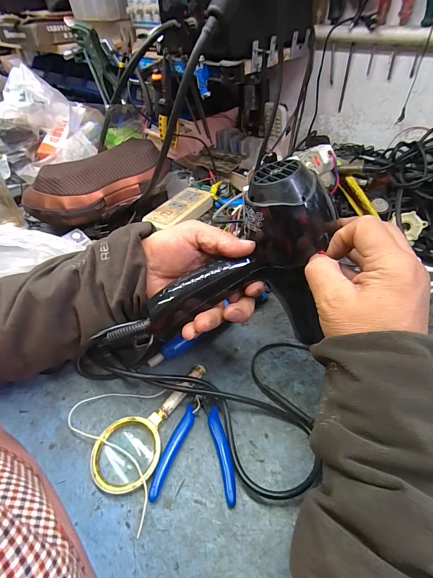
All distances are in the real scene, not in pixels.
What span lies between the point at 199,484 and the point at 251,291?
19.6 cm

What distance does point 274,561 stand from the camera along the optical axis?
0.263 meters

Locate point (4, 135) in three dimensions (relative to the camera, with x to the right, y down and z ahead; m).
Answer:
(-0.478, -0.349, 0.677)

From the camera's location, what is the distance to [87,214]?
21.56 inches

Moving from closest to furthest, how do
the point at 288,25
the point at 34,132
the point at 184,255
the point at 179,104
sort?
the point at 184,255, the point at 179,104, the point at 288,25, the point at 34,132

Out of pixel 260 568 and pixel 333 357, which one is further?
pixel 260 568

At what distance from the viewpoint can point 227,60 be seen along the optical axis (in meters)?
0.482

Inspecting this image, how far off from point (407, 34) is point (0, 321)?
2.417ft

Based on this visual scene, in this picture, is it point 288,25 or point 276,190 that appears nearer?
point 276,190

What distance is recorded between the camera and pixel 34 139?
0.727m

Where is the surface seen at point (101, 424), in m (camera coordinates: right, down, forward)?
(-0.129, 0.152, 0.350)

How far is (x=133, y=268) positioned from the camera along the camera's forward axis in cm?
28.9

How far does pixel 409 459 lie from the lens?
17.0 centimetres

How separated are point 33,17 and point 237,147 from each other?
2.068ft

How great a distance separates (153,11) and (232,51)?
259 millimetres

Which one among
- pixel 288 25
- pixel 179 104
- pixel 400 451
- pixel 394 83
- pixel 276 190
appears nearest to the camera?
pixel 400 451

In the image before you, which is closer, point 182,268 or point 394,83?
point 182,268

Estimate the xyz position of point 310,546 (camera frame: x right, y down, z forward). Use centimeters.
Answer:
(5.6, 15.2, 18.4)

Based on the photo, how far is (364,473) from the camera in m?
0.179

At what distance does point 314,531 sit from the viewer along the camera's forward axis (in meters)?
0.187

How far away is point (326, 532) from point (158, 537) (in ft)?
0.555

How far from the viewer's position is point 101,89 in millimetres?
755

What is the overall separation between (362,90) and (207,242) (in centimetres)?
58.4
